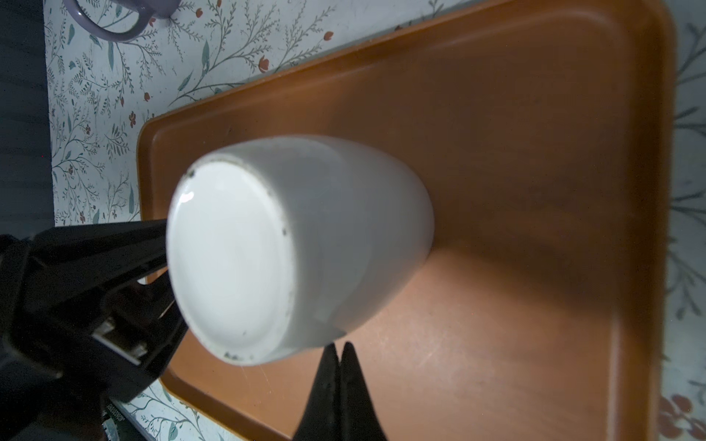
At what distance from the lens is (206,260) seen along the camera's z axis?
77 mm

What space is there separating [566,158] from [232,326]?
147 mm

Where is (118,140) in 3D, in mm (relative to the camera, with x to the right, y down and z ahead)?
(-278, -87, 310)

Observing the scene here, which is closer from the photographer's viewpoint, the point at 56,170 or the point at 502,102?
the point at 502,102

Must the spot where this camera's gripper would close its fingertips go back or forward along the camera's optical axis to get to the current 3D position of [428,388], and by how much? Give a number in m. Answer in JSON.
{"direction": "forward", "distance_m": 0.049}

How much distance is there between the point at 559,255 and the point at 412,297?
72 mm

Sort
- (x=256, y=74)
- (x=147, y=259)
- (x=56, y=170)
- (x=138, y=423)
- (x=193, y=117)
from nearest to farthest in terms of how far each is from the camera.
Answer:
(x=147, y=259), (x=256, y=74), (x=193, y=117), (x=138, y=423), (x=56, y=170)

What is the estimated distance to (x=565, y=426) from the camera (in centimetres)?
11.5

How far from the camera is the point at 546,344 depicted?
0.381 ft

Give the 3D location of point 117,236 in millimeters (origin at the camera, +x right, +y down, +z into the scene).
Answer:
(-106, 9, 117)

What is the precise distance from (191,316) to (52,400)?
73 millimetres

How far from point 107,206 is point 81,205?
9.1 cm

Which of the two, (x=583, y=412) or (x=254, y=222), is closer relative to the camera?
(x=254, y=222)

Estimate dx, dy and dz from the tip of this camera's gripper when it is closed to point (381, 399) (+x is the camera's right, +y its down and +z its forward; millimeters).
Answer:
(27, 60, 63)

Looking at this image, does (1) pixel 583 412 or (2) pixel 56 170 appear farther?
(2) pixel 56 170

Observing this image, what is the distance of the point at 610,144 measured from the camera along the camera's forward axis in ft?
0.334

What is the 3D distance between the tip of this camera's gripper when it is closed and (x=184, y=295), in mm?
58

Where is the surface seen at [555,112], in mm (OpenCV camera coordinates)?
(95, -43, 109)

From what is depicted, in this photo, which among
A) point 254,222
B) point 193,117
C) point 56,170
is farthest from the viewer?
point 56,170

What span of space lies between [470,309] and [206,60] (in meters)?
0.275

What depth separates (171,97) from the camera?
252 millimetres

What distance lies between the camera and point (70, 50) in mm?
362

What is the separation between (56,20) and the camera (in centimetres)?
37.8

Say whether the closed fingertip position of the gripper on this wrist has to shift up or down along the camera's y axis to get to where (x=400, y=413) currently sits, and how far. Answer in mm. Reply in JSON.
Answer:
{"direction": "down", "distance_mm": 65}

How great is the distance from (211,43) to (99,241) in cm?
18.5

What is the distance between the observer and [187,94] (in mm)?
239

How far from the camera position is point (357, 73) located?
0.498 ft
